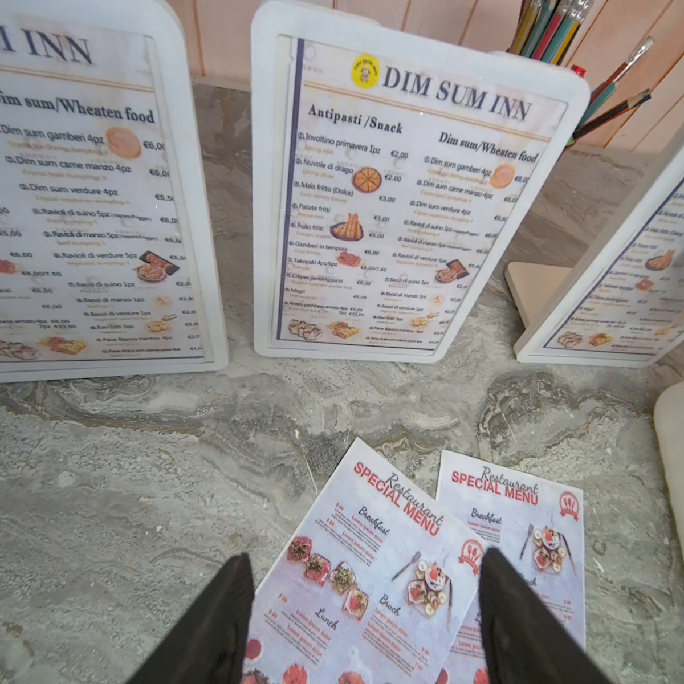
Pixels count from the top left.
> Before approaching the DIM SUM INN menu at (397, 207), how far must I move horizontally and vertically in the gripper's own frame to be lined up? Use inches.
Shift 0.7 inches to the right and 2.2 inches up.
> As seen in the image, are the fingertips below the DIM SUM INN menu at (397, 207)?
Yes.
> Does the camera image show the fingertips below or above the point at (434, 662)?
In the camera image, the fingertips are above the point at (434, 662).
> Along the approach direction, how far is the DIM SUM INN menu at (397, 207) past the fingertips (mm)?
Roughly 176 millimetres ahead of the tips.
